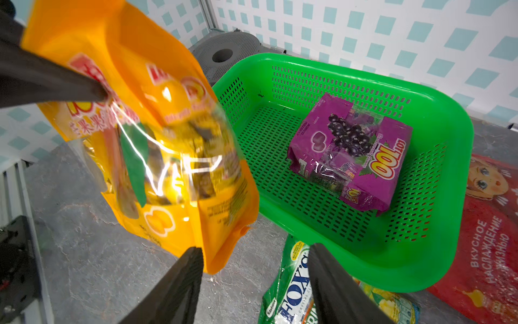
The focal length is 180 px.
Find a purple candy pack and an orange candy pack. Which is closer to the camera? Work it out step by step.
Purple candy pack: pixel (348, 147), depth ≈ 27.7 cm
Orange candy pack: pixel (180, 193), depth ≈ 11.4 cm
Compare the depths: 11.4 < 27.7
Closer to the camera: orange candy pack
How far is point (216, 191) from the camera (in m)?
0.117
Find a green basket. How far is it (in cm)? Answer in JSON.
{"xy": [394, 250], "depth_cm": 22.1}
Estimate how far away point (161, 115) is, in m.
0.098
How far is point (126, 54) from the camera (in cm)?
8.4
